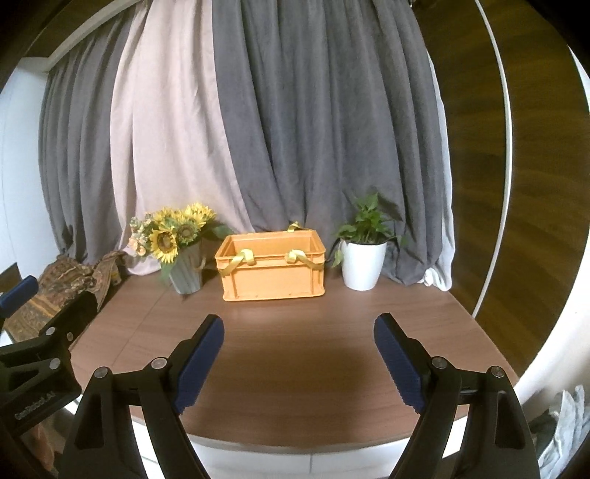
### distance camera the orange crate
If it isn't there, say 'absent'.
23.0 inches

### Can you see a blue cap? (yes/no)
No

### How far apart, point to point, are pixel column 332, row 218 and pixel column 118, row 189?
31.5 inches

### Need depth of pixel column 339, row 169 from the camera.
28.0 inches

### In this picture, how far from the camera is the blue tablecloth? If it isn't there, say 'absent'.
absent

